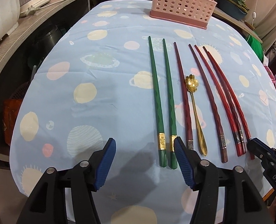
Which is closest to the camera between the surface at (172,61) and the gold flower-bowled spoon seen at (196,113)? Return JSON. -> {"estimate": "gold flower-bowled spoon seen at (196,113)"}
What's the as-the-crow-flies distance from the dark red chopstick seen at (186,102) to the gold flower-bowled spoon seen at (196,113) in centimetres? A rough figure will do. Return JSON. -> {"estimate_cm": 2}
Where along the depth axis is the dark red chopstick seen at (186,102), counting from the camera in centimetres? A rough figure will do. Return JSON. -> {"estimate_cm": 16}
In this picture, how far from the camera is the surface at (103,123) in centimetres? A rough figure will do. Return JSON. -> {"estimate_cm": 14}
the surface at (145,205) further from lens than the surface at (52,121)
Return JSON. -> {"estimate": false}
